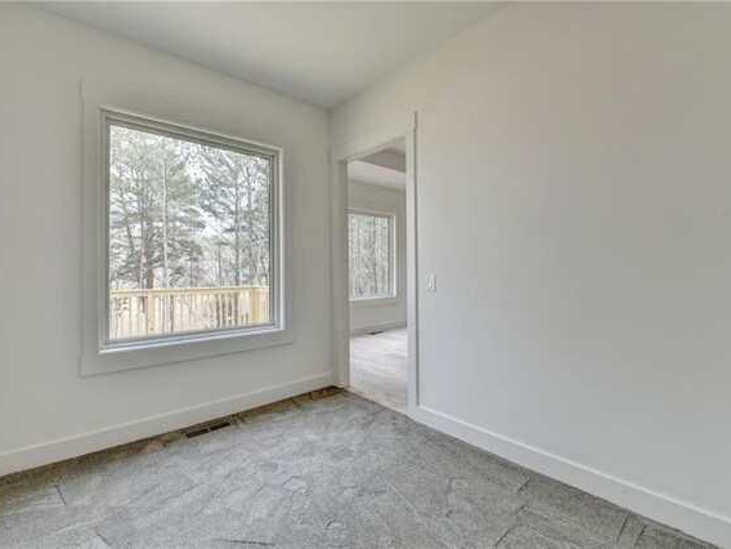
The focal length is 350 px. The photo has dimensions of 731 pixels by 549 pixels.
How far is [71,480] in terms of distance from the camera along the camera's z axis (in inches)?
75.2

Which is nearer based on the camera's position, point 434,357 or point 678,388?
point 678,388

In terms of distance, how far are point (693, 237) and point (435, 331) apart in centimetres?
149

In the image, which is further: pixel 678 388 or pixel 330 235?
pixel 330 235

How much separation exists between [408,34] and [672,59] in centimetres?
150

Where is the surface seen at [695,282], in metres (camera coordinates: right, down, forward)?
(1.41, 0.04, 1.56)

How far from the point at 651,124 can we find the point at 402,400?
252cm

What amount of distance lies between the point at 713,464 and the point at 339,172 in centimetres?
316

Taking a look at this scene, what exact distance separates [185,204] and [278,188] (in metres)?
0.82

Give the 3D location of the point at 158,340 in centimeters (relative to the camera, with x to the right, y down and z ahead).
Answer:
(-154, 49, 258)

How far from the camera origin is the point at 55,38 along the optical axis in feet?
6.95

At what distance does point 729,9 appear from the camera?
4.88ft

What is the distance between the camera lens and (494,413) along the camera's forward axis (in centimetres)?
227

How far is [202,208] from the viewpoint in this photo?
283cm

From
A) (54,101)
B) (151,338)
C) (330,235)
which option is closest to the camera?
(54,101)

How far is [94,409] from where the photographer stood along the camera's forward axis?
224 cm

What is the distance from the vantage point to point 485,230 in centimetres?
230

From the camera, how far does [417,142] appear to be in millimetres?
2714

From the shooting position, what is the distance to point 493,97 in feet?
7.40

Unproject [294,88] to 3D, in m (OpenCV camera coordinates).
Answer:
(-0.63, -1.63, 3.09)

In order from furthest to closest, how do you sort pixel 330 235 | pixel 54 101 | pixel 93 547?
pixel 330 235 → pixel 54 101 → pixel 93 547

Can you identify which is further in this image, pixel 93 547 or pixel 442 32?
pixel 442 32

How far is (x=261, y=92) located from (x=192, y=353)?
7.44 ft
